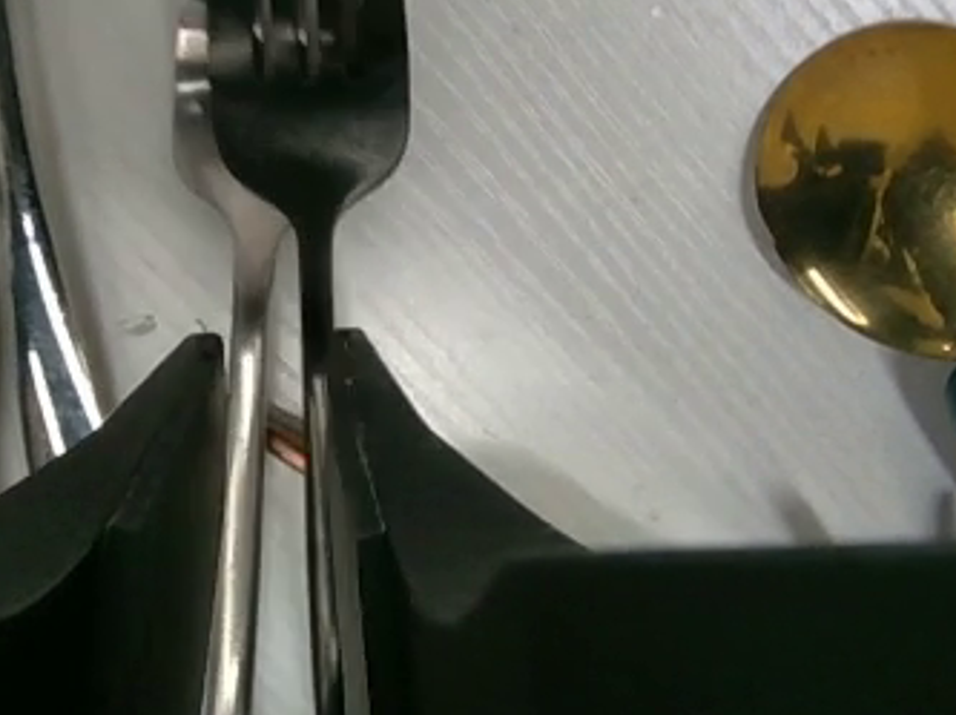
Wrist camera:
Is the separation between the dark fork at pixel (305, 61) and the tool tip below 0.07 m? yes
